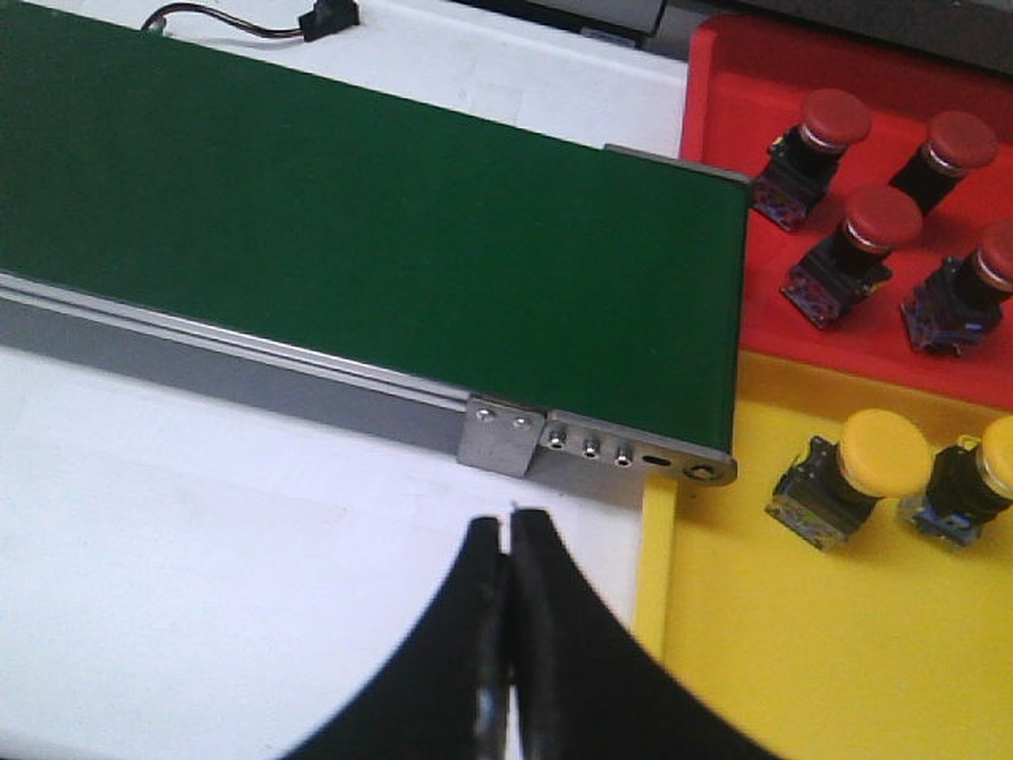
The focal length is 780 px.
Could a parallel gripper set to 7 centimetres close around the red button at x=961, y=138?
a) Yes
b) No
a)

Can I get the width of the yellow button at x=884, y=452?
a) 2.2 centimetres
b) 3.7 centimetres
b)

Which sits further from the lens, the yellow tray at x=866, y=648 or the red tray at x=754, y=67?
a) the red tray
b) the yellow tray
a)

